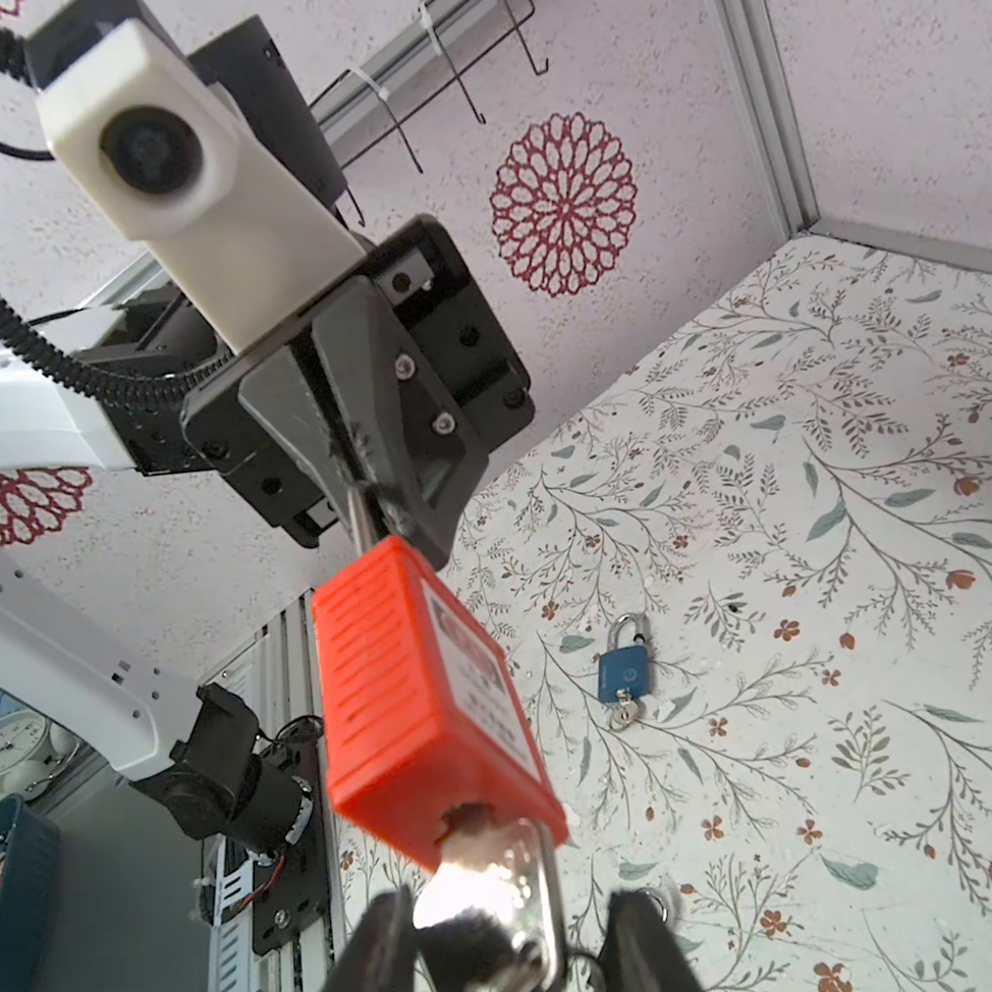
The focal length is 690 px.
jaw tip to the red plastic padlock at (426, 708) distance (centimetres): 3.0
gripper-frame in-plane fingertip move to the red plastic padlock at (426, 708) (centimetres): left: 1.1 and up: 2.4
